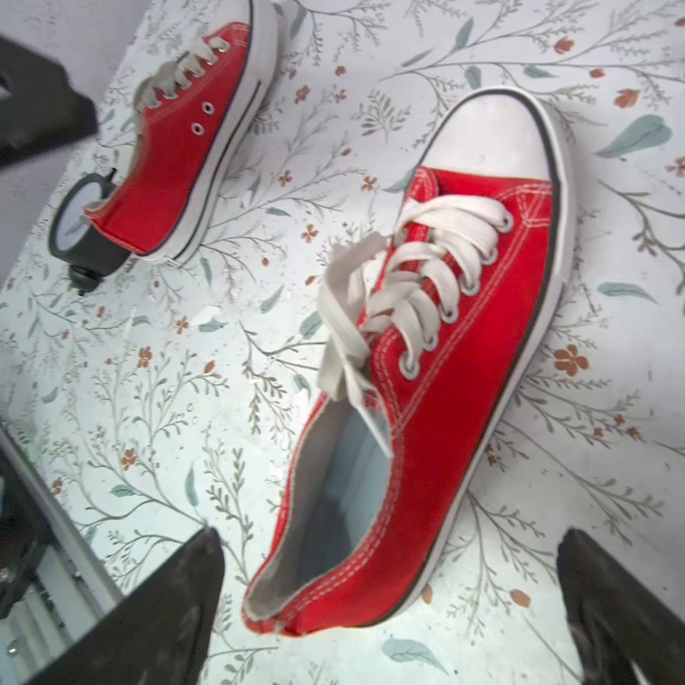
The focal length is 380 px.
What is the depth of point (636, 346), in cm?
17.3
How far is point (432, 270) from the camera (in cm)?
15.9
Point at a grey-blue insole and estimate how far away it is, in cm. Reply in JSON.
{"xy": [356, 481], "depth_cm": 15.2}
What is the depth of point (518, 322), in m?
0.166
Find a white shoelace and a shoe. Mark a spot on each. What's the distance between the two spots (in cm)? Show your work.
White shoelace: at (173, 75), depth ≈ 31.2 cm
Shoe: at (432, 346), depth ≈ 15.1 cm
Difference in the image plane ≈ 28.0 cm
Depth difference = 31.2 − 15.1 = 16.1 cm
Distance = √(difference in the image plane² + depth difference²) = √(28.0² + 16.1²) = 32.3 cm
